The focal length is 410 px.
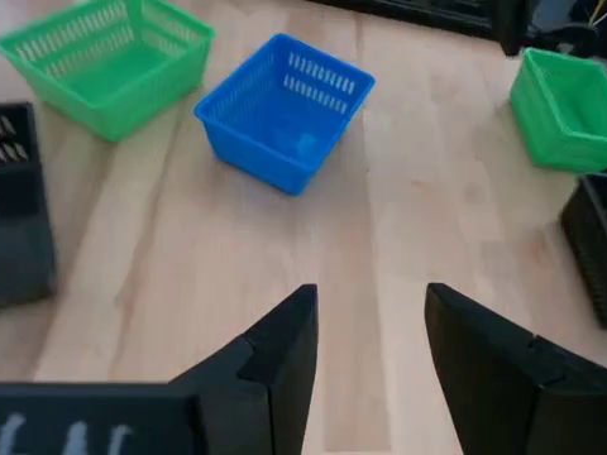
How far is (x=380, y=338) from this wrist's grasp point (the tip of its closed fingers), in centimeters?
22.1

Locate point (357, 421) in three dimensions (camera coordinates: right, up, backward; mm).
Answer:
(37, -134, -279)

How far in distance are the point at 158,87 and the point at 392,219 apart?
24.5 centimetres

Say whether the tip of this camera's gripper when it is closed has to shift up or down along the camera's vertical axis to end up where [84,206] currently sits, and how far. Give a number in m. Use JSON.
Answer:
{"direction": "up", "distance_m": 0.036}

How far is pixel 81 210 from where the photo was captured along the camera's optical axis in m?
0.335

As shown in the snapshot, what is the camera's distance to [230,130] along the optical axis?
0.335 metres

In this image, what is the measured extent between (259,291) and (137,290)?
88 mm

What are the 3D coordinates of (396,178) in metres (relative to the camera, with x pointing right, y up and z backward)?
(0.095, 0.049, -0.412)

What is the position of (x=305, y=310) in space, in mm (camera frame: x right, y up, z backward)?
(1, -17, -86)

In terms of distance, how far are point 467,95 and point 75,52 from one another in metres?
0.443

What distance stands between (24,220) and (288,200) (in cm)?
20.5

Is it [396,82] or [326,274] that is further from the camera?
[396,82]

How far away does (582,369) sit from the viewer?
59 millimetres

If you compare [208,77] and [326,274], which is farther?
[208,77]

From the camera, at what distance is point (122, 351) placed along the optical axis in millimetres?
280

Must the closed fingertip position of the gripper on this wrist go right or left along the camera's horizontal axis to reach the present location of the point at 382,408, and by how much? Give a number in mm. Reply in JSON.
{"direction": "right", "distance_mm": 38}

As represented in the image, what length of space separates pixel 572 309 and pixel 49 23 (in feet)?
1.754

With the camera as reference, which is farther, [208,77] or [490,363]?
[208,77]

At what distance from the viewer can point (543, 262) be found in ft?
1.262

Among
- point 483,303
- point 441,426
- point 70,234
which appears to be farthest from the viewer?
point 483,303

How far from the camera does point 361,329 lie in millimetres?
316

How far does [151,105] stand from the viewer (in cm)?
38.9

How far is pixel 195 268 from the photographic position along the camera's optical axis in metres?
0.323

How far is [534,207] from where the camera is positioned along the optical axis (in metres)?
0.425

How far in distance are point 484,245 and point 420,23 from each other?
1.240 feet

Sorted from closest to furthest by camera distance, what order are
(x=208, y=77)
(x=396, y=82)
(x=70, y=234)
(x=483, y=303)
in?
(x=70, y=234) → (x=483, y=303) → (x=208, y=77) → (x=396, y=82)

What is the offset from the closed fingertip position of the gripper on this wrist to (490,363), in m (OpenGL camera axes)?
(0.014, -0.004, 0.039)
